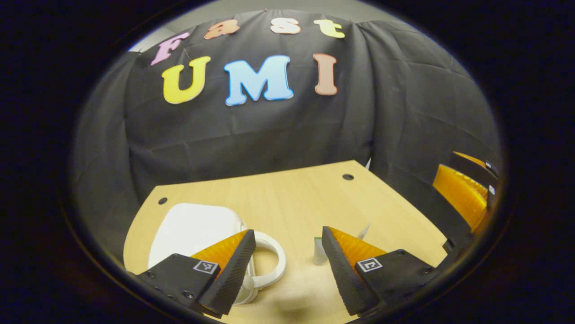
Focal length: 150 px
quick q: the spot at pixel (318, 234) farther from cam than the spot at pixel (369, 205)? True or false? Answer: false
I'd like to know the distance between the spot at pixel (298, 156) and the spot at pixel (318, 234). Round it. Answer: approx. 28 inches
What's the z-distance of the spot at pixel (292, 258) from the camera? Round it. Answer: approx. 14 inches
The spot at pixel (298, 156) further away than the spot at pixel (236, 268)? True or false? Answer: true
